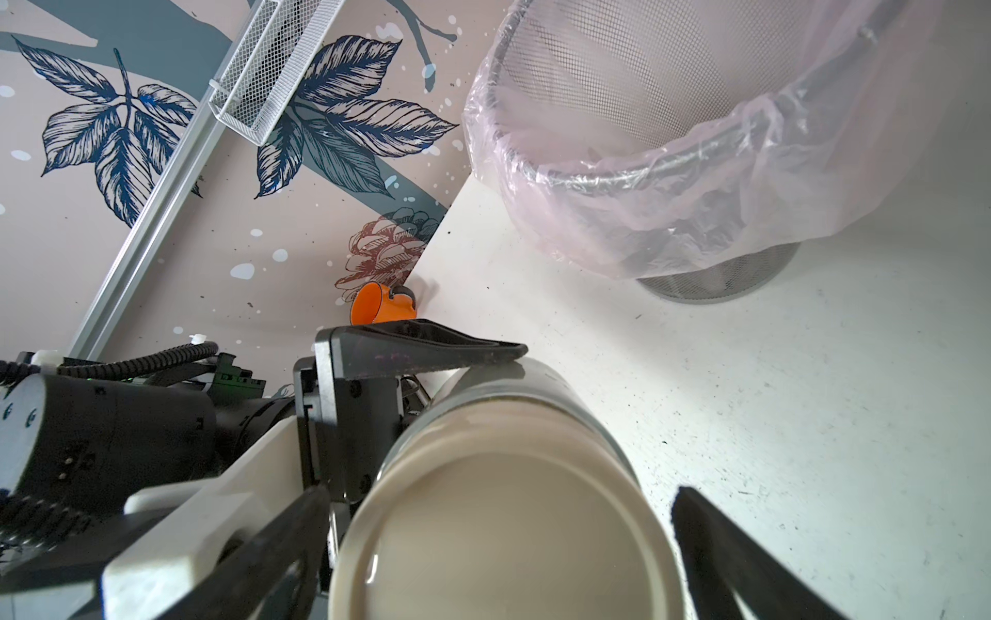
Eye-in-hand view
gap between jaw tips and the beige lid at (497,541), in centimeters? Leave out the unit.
1.3
